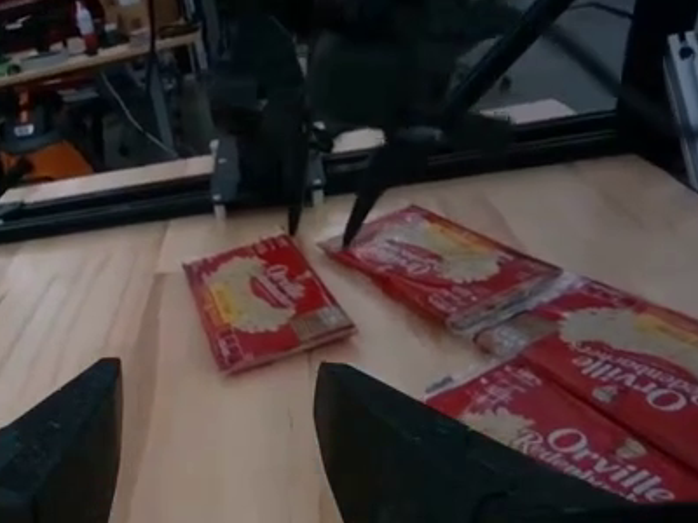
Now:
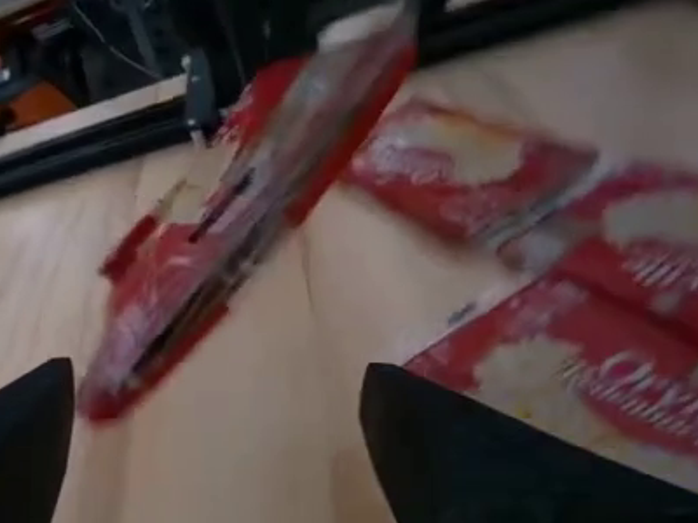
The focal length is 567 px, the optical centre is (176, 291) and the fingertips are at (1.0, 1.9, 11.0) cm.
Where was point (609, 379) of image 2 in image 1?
[555, 447]
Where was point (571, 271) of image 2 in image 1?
[532, 360]
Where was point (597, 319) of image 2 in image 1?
[549, 400]
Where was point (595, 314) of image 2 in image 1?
[548, 396]
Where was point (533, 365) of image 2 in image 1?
[494, 430]
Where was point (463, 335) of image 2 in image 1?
[438, 401]
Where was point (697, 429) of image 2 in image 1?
[620, 492]
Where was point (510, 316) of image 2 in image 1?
[479, 390]
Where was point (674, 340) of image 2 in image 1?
[609, 423]
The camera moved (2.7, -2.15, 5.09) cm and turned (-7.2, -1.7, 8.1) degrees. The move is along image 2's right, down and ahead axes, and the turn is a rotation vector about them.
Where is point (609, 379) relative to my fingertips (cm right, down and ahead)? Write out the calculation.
In image 1: (555, 447)
Lens distortion: small
With the camera's turn undone = (555, 447) rotated by (7.2, 1.7, -8.1) degrees = (585, 320)
Shift in y = 320 - 379 = -59 px
Pixels from centre = 320 - 291 = 29 px
Depth = (focal length · move down - pixels from centre · move ahead) / shift = (567 · (-2.15) - 29 · 5.09) / (-59) = (-1219.05 - 147.61) / (-59) = -1366.66 / (-59) = 23.2 cm
Right of the camera ≈ 18.0 cm
Down from the camera ≈ 3.6 cm
Offset = (right, down, depth) - fingertips = (18.0, 3.6, 23.2) - (1.0, 1.9, 11.0) = (17.0, 1.7, 12.2) cm
Between the fingers? no
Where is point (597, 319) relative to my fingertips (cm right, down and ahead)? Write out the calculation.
In image 1: (549, 400)
Lens distortion: small
With the camera's turn undone = (549, 400) rotated by (7.2, 1.7, -8.1) degrees = (576, 274)
Shift in y = 274 - 319 = -45 px
Pixels from centre = 274 - 291 = -17 px
Depth = (focal length · move down - pixels from centre · move ahead) / shift = (567 · (-2.15) - (-17) · 5.09) / (-45) = (-1219.05 - (-86.53)) / (-45) = -1132.52 / (-45) = 25.2 cm
Right of the camera ≈ 19.0 cm
Down from the camera ≈ 1.3 cm
Offset = (right, down, depth) - fingertips = (19.0, 1.3, 25.2) - (1.0, 1.9, 11.0) = (18.0, -0.6, 14.2) cm
Between the fingers? no
